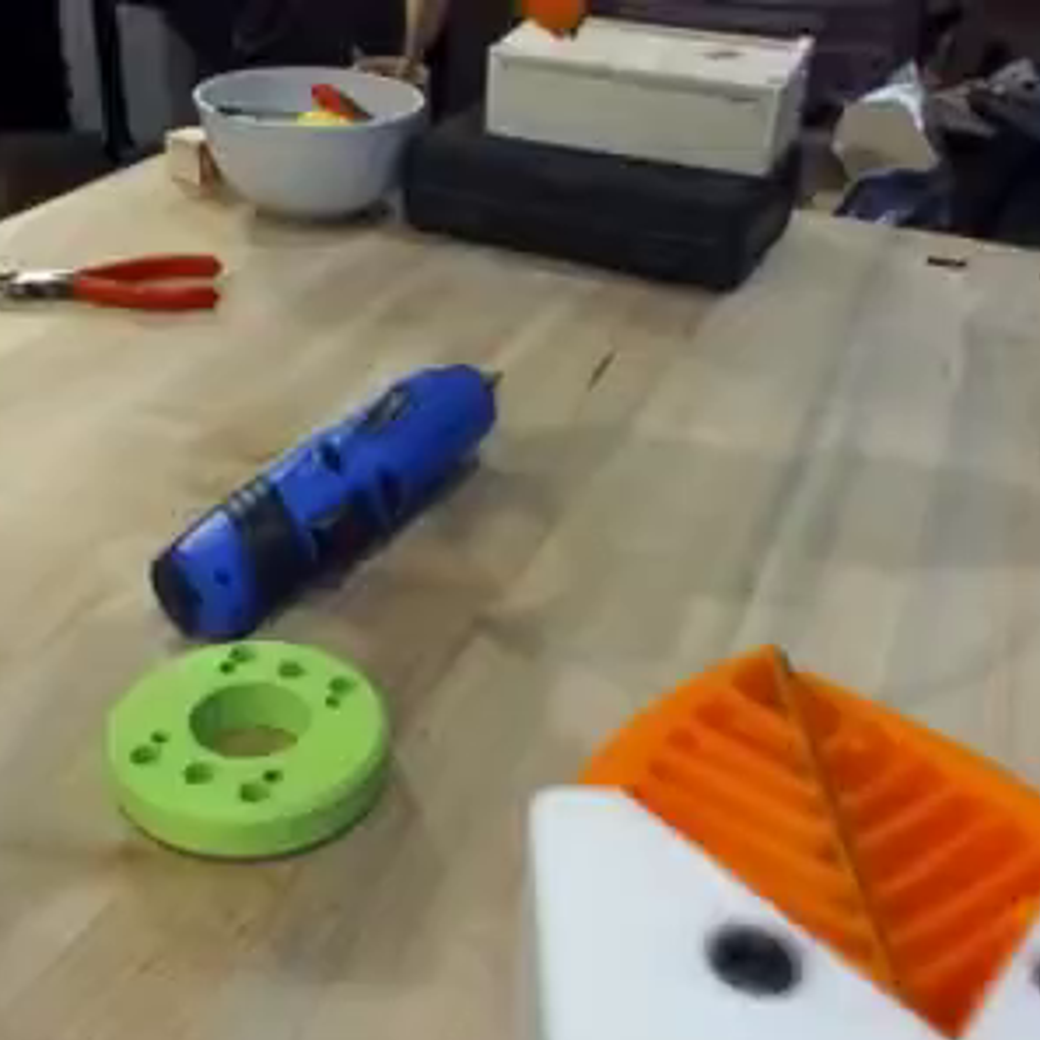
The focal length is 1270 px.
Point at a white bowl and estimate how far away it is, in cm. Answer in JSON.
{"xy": [313, 173], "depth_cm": 81.7}
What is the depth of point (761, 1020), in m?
0.106
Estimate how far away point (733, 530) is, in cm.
56.1
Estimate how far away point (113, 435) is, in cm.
60.4
